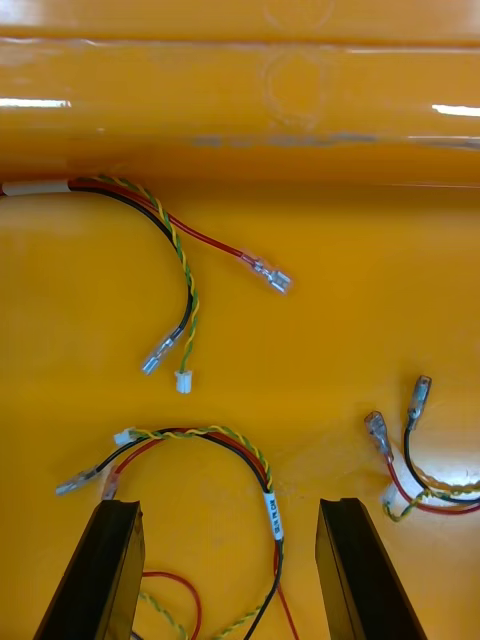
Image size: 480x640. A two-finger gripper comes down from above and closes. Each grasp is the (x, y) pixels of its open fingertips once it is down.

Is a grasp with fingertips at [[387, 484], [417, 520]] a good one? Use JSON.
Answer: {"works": true}

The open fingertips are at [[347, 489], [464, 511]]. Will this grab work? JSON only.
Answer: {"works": true}

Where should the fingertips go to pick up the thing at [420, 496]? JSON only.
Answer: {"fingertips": [[372, 483], [432, 520]]}

